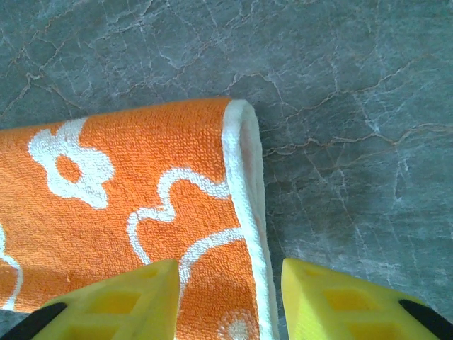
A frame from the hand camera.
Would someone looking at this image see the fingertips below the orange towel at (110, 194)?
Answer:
yes
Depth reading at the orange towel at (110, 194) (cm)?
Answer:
approx. 13.3cm
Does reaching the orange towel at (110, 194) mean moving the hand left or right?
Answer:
left
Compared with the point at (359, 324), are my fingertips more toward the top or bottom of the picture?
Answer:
top
